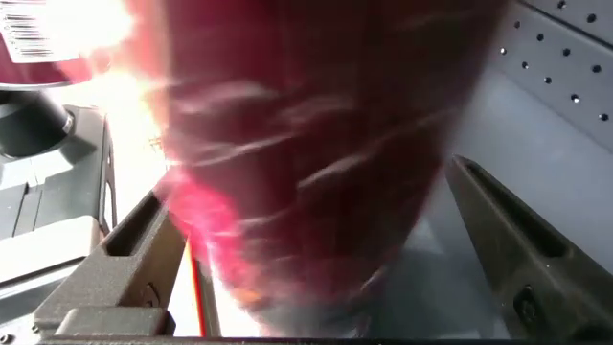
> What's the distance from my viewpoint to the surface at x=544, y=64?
24.6 centimetres
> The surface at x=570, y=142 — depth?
23.0 centimetres
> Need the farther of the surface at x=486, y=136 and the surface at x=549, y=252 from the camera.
the surface at x=486, y=136
